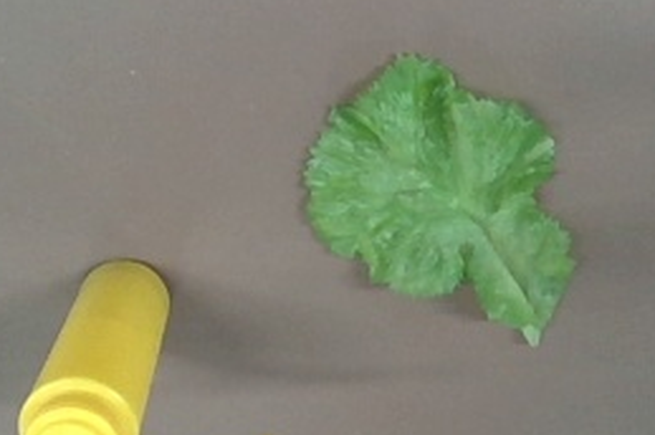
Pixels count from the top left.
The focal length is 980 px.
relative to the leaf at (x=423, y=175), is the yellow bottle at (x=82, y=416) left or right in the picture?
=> Left.
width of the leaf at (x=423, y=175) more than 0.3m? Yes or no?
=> No.
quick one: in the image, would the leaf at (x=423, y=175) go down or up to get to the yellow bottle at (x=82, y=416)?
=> Down.
